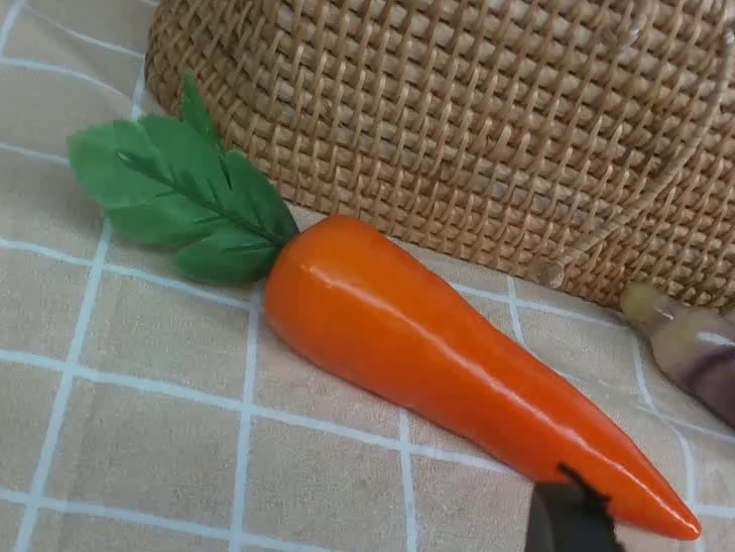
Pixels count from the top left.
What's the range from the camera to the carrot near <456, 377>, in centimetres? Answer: 25.8 centimetres
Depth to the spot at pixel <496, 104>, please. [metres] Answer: 0.285 metres
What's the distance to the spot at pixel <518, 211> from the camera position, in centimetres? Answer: 30.9 centimetres
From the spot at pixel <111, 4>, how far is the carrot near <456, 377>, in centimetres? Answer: 22.2 centimetres
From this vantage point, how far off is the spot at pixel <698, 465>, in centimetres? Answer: 31.5 centimetres
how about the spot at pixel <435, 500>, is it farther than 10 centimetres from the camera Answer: yes
